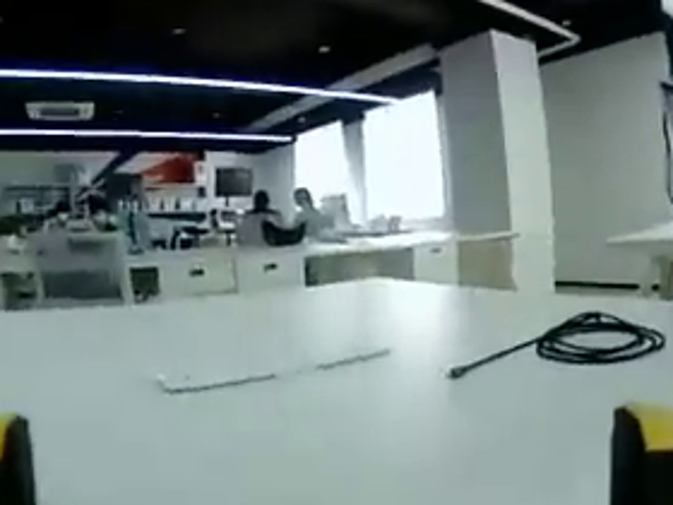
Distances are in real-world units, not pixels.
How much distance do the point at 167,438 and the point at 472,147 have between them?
4.62 metres

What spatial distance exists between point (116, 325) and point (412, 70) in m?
5.41

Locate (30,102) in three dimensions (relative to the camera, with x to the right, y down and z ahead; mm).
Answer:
(-3724, -1721, 5135)

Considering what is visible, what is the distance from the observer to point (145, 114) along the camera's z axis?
234.45 inches

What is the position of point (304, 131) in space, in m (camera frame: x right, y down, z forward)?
(-0.426, -1.594, 6.538)

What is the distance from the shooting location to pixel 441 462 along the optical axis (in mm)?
330

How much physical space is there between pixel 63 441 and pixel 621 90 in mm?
5371

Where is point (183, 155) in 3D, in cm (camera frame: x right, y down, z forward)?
(-193.1, -120.6, 612.1)

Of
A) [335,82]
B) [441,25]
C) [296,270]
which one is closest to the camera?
[296,270]

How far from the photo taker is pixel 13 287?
202.5cm

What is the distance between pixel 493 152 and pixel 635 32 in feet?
6.76

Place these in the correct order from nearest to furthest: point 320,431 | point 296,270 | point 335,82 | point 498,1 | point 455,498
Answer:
point 455,498 → point 320,431 → point 296,270 → point 498,1 → point 335,82

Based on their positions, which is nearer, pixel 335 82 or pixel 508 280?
pixel 508 280

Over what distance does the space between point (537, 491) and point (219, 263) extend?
2382 mm

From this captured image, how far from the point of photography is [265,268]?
8.756 feet

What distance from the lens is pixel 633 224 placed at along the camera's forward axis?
4.38 meters

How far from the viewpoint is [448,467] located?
0.32m

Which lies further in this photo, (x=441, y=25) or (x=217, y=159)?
(x=217, y=159)

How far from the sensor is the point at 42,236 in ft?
6.25

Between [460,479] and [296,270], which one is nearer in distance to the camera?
[460,479]

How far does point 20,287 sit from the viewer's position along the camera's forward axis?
80.21 inches

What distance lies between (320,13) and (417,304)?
3.77 m

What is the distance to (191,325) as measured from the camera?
0.82 m
